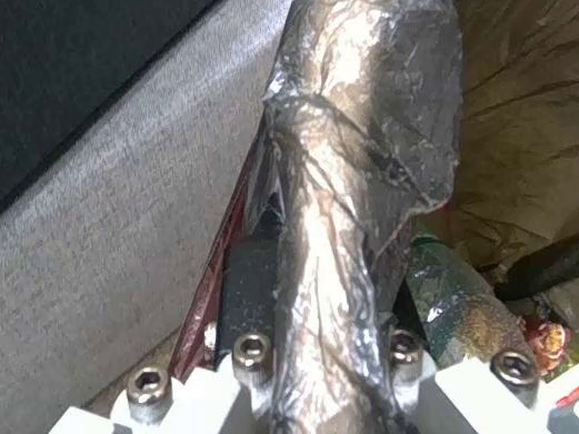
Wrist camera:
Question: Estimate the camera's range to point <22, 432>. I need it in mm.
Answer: It's roughly 393 mm from the lens.

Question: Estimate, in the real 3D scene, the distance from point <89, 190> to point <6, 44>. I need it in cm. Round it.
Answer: They're about 9 cm apart.

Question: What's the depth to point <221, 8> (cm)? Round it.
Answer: About 35 cm.

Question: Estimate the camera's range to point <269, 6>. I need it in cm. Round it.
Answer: Somewhere near 36 cm.

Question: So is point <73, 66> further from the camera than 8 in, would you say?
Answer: yes

